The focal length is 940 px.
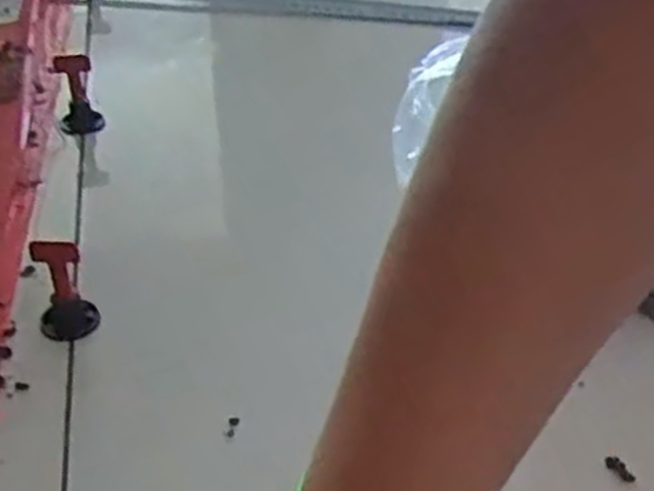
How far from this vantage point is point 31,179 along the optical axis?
61.6cm

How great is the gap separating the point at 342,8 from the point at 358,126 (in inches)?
4.17

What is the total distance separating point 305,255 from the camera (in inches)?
32.63

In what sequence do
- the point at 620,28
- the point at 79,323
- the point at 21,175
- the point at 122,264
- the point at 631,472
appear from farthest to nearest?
the point at 122,264 > the point at 21,175 > the point at 79,323 > the point at 631,472 > the point at 620,28

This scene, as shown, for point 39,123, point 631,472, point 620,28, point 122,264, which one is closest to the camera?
point 620,28

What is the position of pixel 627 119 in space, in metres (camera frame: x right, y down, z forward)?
(0.082, -0.034, 0.258)

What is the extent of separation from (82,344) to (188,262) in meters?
0.30

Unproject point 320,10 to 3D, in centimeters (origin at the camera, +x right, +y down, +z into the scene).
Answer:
(-0.6, -20.7, 83.8)

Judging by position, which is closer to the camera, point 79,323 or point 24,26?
point 79,323

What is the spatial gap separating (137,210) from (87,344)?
26.4 cm

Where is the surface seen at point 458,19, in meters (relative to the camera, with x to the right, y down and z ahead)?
(0.116, -0.198, 0.834)

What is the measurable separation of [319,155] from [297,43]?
0.10 m

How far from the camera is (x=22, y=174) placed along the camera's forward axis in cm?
61.2

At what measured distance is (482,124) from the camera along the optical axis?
0.25 metres

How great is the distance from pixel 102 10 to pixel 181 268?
27.1 centimetres

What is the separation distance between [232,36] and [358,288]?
0.822 ft

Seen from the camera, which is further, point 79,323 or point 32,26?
point 32,26

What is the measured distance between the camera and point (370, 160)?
0.85 metres

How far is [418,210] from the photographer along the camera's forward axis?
25.7cm

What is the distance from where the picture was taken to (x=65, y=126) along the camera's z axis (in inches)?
26.64

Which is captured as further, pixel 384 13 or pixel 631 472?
pixel 384 13

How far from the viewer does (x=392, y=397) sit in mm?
258

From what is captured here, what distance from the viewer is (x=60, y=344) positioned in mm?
487
